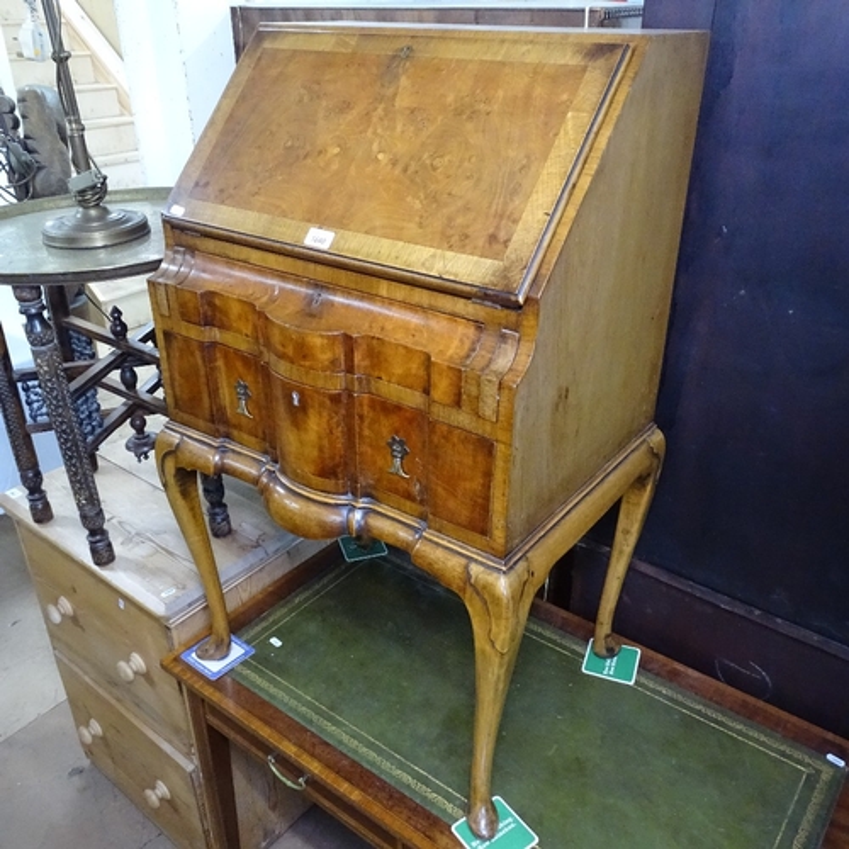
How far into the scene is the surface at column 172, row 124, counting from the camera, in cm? 267.6 cm
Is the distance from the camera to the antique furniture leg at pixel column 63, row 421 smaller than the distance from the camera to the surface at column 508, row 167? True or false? false
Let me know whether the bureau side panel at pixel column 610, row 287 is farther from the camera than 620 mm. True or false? true
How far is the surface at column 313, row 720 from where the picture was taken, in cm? 178.3 cm
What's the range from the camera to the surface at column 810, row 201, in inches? 61.2 in
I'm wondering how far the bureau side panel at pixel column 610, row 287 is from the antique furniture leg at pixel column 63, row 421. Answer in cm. 85.1 cm
